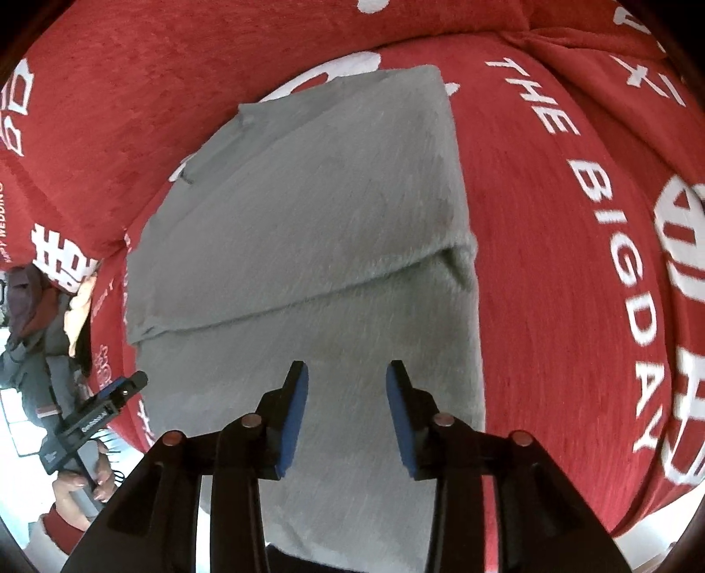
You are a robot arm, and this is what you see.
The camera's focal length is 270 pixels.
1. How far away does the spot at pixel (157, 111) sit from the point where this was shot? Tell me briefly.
From the lens, the spot at pixel (157, 111) is about 6.9 in away.
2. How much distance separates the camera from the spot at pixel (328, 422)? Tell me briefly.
The spot at pixel (328, 422) has a depth from the camera of 6.2 in.
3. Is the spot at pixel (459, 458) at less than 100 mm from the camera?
Yes
